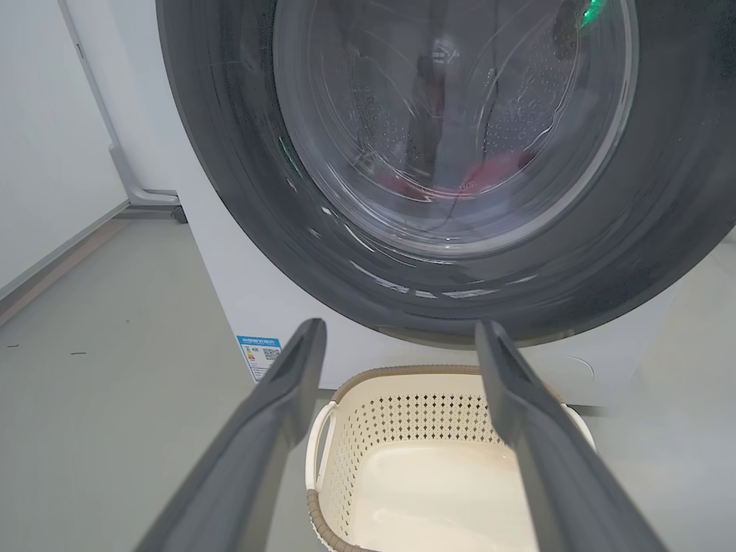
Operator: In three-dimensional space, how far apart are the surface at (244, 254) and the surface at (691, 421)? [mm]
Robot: About 713 millimeters
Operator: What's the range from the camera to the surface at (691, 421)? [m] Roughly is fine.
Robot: About 0.52 meters
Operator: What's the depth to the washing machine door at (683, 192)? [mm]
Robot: About 283 millimeters
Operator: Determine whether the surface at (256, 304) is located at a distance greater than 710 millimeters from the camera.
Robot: No
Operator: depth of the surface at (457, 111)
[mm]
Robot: About 384 millimeters
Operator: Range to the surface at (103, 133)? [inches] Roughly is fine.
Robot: About 44 inches
